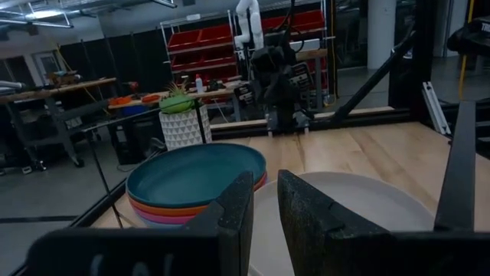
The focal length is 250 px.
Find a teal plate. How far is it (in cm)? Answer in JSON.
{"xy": [182, 179], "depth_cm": 40.2}
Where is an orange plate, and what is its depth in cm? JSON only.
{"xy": [164, 211], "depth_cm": 29.1}
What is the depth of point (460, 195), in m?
0.120
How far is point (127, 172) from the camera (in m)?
2.990
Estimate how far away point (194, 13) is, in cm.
458.6
